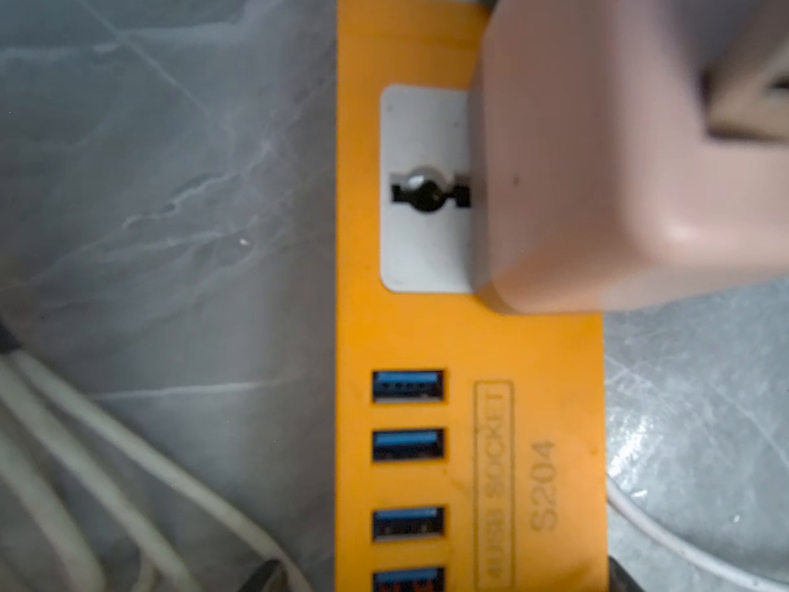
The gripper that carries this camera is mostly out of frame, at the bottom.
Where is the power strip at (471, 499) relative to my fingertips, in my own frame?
5 mm to the right / 27 mm up / 4 mm back.
